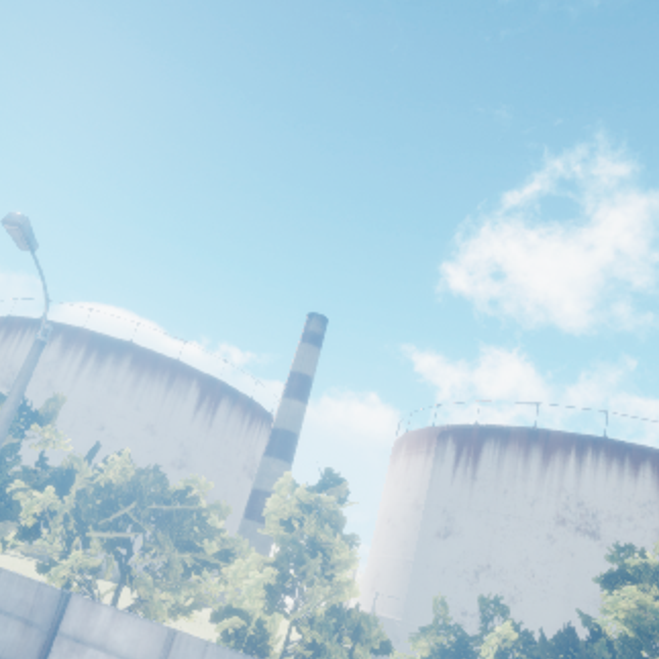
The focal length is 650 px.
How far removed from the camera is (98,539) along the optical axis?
21641 millimetres

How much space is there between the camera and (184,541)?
2057cm

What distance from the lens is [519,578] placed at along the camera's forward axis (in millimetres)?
73511

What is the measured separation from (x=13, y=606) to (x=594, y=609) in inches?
2665

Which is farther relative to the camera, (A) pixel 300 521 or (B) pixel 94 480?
(B) pixel 94 480

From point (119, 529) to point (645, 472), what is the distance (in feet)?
226

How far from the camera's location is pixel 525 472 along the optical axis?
78286mm

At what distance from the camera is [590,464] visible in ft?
250

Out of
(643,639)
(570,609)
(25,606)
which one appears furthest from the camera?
(570,609)

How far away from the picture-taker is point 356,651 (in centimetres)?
1739

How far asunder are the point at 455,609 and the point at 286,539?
65101 millimetres

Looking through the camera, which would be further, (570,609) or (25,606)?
(570,609)

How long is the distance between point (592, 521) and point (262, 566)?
64332 millimetres

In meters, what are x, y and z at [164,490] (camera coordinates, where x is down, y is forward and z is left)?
(5.08, 19.88, 5.22)

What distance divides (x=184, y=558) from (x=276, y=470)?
190ft

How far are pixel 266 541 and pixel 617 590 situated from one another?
5690cm

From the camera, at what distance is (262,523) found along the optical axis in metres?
74.5

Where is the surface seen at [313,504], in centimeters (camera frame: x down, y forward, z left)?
(531, 1964, 62)

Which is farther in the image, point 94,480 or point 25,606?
point 94,480

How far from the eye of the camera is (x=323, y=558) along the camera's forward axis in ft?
60.2

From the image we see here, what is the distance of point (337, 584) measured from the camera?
18.0 m

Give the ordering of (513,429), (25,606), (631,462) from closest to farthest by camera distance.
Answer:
(25,606), (631,462), (513,429)

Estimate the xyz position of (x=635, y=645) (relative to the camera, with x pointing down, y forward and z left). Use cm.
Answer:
(950, 2080, -893)
